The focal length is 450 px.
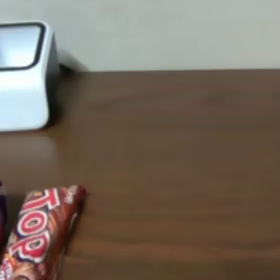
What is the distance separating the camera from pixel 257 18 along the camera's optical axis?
0.564 meters

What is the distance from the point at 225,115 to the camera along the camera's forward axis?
497 mm

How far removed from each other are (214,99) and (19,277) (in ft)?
1.067

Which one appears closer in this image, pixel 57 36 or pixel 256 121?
pixel 256 121

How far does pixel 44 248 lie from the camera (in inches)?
12.21

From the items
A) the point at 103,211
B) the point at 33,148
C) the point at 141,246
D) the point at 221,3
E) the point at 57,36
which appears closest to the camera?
the point at 141,246

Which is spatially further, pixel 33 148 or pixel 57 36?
pixel 57 36

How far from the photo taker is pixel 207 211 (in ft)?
1.188

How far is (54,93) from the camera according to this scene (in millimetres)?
528

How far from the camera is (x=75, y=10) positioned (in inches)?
23.37

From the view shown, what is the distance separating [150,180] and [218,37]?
0.867 ft

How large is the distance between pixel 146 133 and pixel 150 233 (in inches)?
6.06

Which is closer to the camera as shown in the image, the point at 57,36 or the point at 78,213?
the point at 78,213

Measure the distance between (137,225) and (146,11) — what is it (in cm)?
32.4

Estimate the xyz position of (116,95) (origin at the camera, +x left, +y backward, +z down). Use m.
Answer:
(0.027, -0.562, -0.055)

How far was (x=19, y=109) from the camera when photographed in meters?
0.485

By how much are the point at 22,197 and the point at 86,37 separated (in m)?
0.285

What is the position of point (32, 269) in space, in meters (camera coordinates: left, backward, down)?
(0.067, -0.292, 0.082)

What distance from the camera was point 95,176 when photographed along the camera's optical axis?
419 mm

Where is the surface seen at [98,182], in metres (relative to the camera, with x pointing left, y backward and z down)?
(0.036, -0.410, 0.039)

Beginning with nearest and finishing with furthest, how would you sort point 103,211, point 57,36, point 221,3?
point 103,211 < point 221,3 < point 57,36

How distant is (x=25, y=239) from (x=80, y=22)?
0.359 metres

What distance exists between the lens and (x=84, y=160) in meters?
0.444
